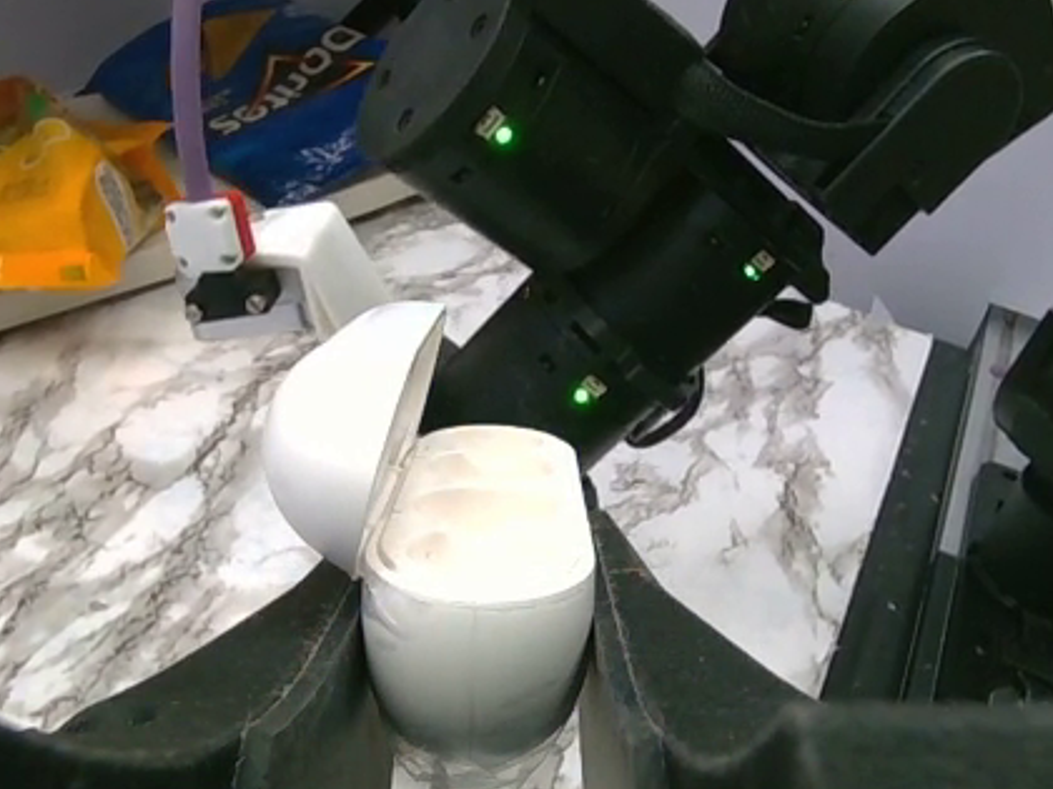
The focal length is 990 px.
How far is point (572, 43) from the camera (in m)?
0.223
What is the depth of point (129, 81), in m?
0.743
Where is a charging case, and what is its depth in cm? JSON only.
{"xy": [462, 532], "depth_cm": 10.5}
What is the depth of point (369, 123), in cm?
24.5
